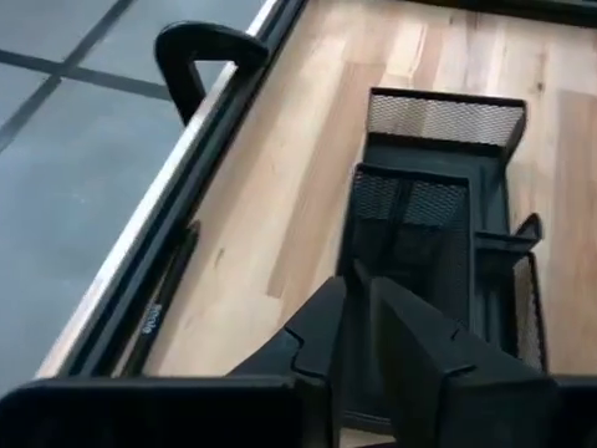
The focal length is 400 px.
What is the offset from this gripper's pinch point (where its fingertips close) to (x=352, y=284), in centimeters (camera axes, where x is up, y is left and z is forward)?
(-1.7, -1.6, 14.0)

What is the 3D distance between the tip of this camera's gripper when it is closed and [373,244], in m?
0.142

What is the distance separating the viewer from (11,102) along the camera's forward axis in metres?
1.668

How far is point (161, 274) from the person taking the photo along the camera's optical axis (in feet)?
0.885

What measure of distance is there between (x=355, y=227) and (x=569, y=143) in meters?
0.192

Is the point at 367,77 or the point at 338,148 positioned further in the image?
the point at 367,77

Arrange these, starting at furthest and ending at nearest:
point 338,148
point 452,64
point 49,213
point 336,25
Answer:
point 49,213 → point 336,25 → point 452,64 → point 338,148

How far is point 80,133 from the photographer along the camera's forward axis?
155.1cm

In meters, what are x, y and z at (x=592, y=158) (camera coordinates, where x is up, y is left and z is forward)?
(0.049, -0.221, 0.286)

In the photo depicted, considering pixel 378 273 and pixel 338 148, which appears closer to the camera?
pixel 378 273

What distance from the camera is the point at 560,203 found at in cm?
27.1

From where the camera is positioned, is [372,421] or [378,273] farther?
[378,273]

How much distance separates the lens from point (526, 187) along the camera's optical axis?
0.280 meters

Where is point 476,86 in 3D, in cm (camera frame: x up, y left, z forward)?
(11.7, -15.2, 33.2)

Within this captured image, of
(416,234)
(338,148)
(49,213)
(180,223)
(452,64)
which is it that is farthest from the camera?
(49,213)

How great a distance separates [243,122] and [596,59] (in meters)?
0.313

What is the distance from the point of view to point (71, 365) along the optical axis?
0.235 metres

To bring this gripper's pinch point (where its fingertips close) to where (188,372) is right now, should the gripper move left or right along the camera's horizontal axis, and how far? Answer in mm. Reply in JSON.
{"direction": "left", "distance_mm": 82}

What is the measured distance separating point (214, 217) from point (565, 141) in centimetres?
27.2

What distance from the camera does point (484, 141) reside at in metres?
0.289

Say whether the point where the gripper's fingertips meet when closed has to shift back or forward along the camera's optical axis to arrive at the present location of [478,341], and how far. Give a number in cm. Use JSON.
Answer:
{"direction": "back", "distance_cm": 4.2}

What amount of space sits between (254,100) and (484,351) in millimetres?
314

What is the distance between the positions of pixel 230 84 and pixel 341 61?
102mm

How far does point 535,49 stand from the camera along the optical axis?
34.8cm

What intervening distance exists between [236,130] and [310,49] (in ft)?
0.375

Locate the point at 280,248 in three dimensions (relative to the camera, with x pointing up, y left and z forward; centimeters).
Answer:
(-1.7, 1.2, 27.6)

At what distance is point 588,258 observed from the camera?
0.250 meters
